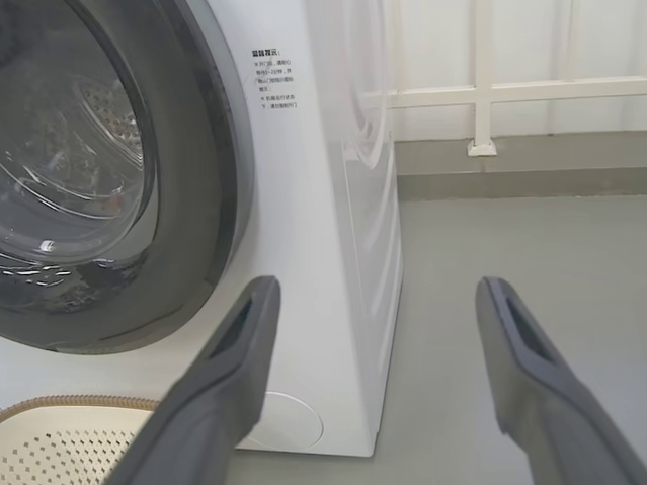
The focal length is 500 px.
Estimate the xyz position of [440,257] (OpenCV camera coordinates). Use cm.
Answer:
(22.0, 2.9, 89.8)

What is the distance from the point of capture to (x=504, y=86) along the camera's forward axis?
981 mm

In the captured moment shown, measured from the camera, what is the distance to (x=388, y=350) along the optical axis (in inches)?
26.30

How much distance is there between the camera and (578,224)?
91.6 cm

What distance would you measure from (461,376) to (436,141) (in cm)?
61.7

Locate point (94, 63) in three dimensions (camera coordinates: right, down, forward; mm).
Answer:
(-189, -148, 412)

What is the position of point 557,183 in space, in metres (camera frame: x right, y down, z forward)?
(0.489, -0.120, 0.980)

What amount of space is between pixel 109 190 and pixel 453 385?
0.470m

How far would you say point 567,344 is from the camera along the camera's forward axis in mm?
662

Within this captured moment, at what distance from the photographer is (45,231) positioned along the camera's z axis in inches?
20.51

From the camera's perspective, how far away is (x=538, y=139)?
108.5 centimetres

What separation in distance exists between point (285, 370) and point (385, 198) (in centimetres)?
24.9

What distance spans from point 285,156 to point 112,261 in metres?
0.203

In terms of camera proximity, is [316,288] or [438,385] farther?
[438,385]

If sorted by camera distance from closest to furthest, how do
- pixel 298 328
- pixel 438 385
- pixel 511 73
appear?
pixel 298 328 → pixel 438 385 → pixel 511 73

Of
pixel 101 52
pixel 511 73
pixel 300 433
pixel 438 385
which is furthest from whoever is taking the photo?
pixel 511 73

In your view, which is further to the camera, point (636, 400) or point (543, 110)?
point (543, 110)

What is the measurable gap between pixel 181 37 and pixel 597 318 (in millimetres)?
666

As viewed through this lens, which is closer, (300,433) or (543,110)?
(300,433)

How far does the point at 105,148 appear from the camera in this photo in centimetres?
46.2

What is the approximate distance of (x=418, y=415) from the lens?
610 mm

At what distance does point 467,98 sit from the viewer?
0.990m

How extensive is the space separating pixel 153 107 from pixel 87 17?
0.262 ft
